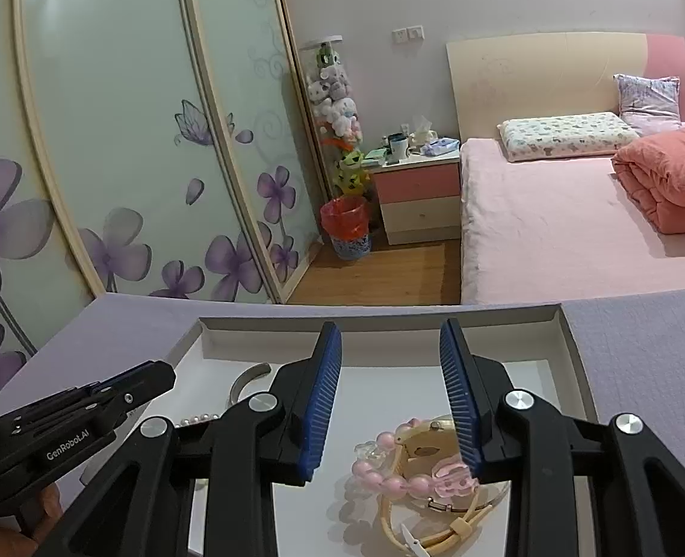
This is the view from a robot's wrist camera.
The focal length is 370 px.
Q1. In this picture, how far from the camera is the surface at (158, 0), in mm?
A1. From the viewpoint of this photo, the surface at (158, 0) is 969 mm away.

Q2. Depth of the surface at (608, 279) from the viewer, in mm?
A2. The surface at (608, 279) sits 703 mm from the camera.

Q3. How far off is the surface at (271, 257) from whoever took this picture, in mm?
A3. The surface at (271, 257) is at a depth of 1734 mm.

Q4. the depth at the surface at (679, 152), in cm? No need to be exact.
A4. Seen from the camera, the surface at (679, 152) lies at a depth of 67 cm.

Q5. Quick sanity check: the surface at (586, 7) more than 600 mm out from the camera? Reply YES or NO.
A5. YES

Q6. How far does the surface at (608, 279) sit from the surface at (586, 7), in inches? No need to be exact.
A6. The vector from the surface at (586, 7) to the surface at (608, 279) has a length of 66 in.

